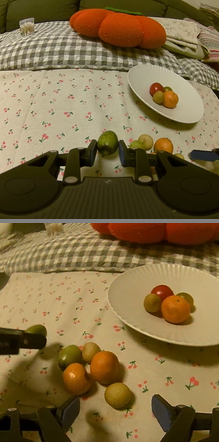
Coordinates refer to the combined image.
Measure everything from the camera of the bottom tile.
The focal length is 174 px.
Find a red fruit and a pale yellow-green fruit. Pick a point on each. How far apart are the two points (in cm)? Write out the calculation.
Red fruit: pixel (162, 290), depth ≈ 24.8 cm
Pale yellow-green fruit: pixel (117, 395), depth ≈ 17.1 cm
Gap in the image plane ≈ 15.7 cm
Depth gap = 24.8 - 17.1 = 7.7 cm
Straight-line distance = √(gap in the image plane² + depth gap²) = √(15.7² + 7.7²) = 17.5 cm
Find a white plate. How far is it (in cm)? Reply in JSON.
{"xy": [209, 326], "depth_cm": 21.9}
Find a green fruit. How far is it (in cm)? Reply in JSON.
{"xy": [70, 355], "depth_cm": 20.7}
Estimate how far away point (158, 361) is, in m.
0.209
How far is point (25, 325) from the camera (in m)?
0.290
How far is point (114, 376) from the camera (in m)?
0.190
